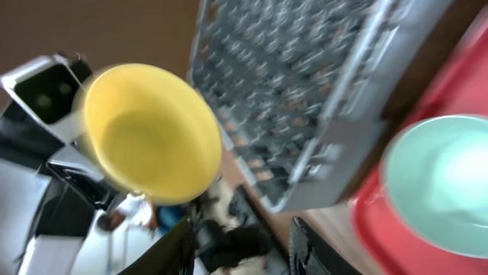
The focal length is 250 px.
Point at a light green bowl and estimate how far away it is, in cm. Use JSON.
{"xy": [435, 167], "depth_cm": 26.0}
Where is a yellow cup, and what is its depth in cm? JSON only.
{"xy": [153, 134], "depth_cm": 17.1}
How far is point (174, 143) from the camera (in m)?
0.176
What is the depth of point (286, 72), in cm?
44.0
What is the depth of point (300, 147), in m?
0.404
